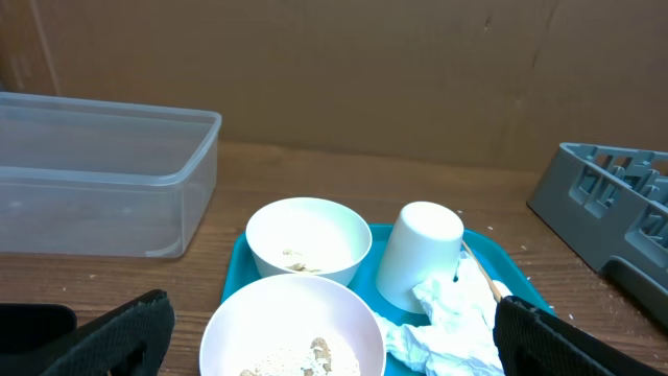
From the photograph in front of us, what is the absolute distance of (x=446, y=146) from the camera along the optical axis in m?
0.627

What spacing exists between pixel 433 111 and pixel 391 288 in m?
0.380

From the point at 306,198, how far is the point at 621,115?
2.019 feet

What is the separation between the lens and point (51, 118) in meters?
0.408

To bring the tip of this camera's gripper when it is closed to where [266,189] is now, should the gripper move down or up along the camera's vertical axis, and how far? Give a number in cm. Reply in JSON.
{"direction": "up", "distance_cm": 3.3}

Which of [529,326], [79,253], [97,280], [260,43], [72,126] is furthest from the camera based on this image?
[260,43]

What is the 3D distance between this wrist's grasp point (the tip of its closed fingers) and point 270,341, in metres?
0.173

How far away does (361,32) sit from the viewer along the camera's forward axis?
527mm

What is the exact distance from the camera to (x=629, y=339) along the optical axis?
319 mm

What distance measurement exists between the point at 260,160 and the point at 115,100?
0.273 metres

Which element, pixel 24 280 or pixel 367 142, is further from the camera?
pixel 367 142

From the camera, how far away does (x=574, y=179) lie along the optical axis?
451 mm

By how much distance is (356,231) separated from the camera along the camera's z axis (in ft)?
1.134

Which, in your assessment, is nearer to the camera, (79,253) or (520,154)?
(79,253)

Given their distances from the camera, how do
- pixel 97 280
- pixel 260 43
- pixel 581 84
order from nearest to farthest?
pixel 97 280 → pixel 260 43 → pixel 581 84

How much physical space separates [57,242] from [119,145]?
0.153m

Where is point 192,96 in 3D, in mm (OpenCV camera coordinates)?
(-240, -156, 570)

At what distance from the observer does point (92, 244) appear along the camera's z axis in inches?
12.53

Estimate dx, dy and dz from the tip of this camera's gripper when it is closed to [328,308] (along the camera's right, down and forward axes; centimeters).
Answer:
(-0.4, 5.7, 16.1)

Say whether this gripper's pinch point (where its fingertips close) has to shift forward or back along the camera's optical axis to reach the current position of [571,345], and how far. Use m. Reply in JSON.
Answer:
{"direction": "back", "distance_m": 0.029}

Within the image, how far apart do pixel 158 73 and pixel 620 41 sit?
2.471ft

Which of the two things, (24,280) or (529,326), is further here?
(24,280)

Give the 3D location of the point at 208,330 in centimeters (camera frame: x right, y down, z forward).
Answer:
(-8.1, 9.0, 21.5)

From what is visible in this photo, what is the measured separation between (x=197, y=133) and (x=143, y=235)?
0.517 feet

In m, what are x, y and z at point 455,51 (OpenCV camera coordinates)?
(0.195, -0.221, 0.544)

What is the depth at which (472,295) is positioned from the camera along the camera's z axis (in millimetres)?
290

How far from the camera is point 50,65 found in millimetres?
540
